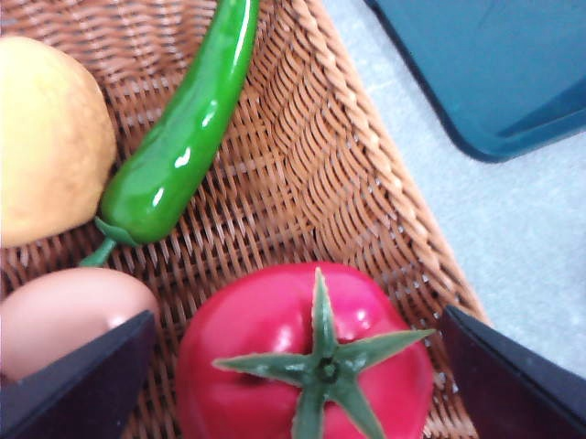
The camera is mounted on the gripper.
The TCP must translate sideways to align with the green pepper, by 5.3 centimeters to the left.
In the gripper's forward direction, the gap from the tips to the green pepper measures 8.3 centimeters.
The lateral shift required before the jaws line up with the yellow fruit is 9.7 centimeters to the left.
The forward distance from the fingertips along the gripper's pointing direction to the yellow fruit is 5.3 centimeters.
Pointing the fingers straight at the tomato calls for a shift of 0.1 centimeters to the right and 0.7 centimeters down.
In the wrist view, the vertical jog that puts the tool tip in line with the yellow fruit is 4.5 centimeters up.
